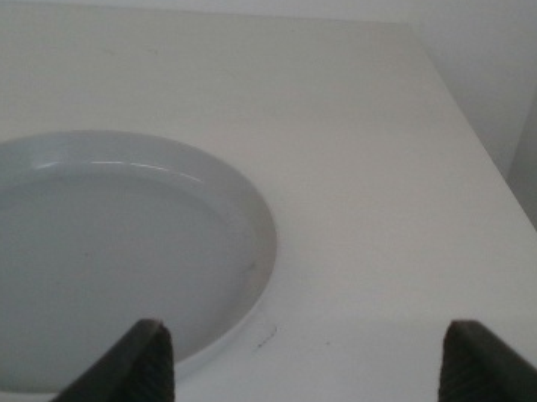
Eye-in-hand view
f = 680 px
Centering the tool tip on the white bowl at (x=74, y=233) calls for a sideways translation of 11.0 cm left.
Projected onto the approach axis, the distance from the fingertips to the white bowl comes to 21.8 cm.
